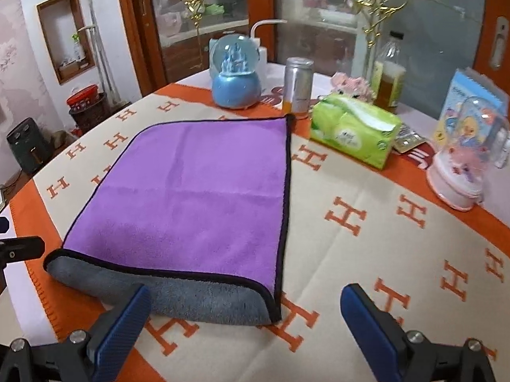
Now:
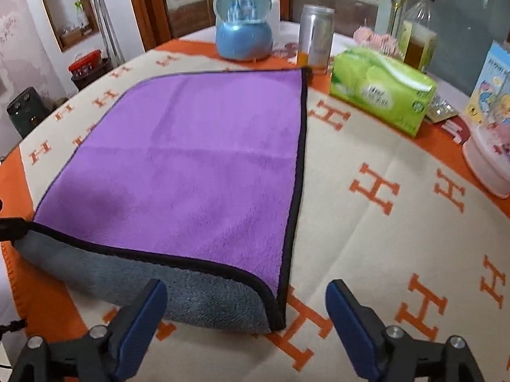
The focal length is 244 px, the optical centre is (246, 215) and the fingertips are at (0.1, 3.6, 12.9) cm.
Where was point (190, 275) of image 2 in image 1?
[211, 285]
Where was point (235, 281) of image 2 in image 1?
[244, 287]
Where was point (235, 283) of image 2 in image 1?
[244, 289]
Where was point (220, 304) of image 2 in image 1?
[234, 305]
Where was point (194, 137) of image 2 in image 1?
[201, 180]
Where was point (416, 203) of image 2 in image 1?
[381, 225]
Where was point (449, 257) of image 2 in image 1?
[410, 264]
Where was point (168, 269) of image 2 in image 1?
[194, 282]
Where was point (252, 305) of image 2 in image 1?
[257, 305]
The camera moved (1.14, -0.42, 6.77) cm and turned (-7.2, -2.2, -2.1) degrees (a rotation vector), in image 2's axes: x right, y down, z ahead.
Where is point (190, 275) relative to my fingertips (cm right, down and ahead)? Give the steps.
Same point in image 1: (211, 285)
Lens distortion: small
With the camera's turn undone = (211, 285) rotated by (7.2, 2.2, 2.1) degrees = (219, 251)
Parallax in x = 219 - 190 = 29 px
Pixels from centre = 219 - 246 = -27 px
Depth = (focal length * move right - pixels from centre * move ahead) / parallax = (244 * 1.14 - (-27) * 6.77) / 29 = (278.16 - (-182.79)) / 29 = 460.95 / 29 = 15.9 cm
Right of the camera: about -3.8 cm
Down from the camera: about 4.1 cm
Offset = (right, down, depth) - fingertips = (-3.8, 4.1, 15.9) - (0.1, 3.6, 12.9) = (-3.9, 0.5, 3.0) cm
Would closing now pinch that exact spot? no
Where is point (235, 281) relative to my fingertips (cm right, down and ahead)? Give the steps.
Same point in image 1: (244, 287)
Lens distortion: small
With the camera's turn undone = (244, 287) rotated by (7.2, 2.2, 2.1) degrees = (251, 255)
Parallax in y = 255 - 281 = -26 px
Pixels from centre = 255 - 215 = 40 px
Depth = (focal length * move down - pixels from centre * move ahead) / parallax = (244 * (-0.42) - 40 * 6.77) / (-26) = (-102.48 - 270.8) / (-26) = -373.28 / (-26) = 14.4 cm
Right of the camera = (x - centre x) * depth / focal length = (235 - 246) * 14.4 / 244 = -0.6 cm
Down from the camera = (y - centre y) * depth / focal length = (281 - 215) * 14.4 / 244 = 3.9 cm
Offset = (right, down, depth) - fingertips = (-0.6, 3.9, 14.4) - (0.1, 3.6, 12.9) = (-0.7, 0.3, 1.5) cm
Would closing now pinch that exact spot? maybe
